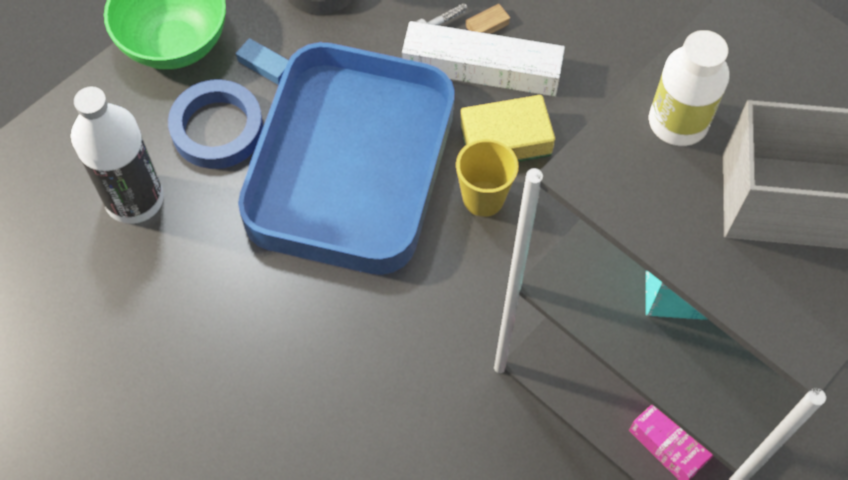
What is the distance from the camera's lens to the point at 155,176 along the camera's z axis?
130.3 cm

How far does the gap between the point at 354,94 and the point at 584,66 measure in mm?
281

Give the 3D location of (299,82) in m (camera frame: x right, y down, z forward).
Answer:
(-0.149, -0.189, 1.411)

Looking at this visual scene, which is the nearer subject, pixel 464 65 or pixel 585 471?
pixel 585 471

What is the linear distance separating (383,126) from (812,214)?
66.1 centimetres

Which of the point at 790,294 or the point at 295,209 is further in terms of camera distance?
the point at 295,209

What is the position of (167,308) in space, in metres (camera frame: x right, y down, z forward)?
(-0.280, 0.075, 1.283)

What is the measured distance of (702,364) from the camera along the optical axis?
3.383 ft

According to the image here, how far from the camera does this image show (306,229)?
132.3 cm

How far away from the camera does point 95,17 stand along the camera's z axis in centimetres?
247.7

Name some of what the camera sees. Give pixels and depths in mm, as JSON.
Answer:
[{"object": "block", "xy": [262, 60], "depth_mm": 1408}]

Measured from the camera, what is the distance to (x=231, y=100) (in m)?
1.392

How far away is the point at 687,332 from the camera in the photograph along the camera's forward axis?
41.12 inches

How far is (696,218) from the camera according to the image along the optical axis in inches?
34.09

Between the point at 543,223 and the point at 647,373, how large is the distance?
338 mm

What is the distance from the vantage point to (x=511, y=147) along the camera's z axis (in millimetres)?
1333

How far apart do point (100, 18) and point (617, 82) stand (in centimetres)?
142.5

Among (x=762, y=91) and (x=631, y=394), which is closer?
(x=762, y=91)
